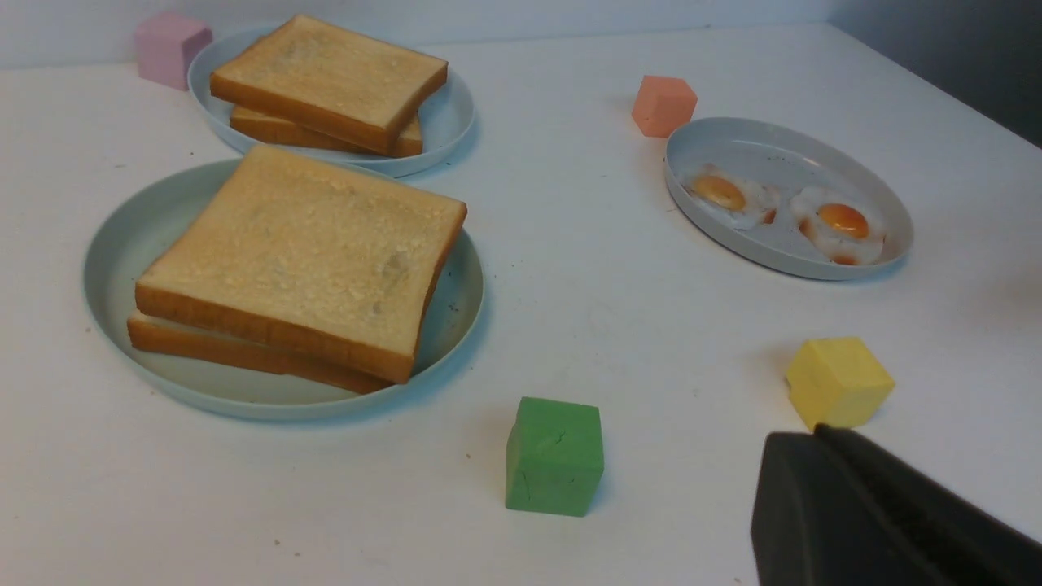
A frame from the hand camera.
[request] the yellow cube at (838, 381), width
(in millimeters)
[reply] About 47 mm.
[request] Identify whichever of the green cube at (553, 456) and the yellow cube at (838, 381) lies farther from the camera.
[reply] It's the yellow cube.
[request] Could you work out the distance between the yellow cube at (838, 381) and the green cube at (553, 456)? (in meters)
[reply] Estimated: 0.161 m.
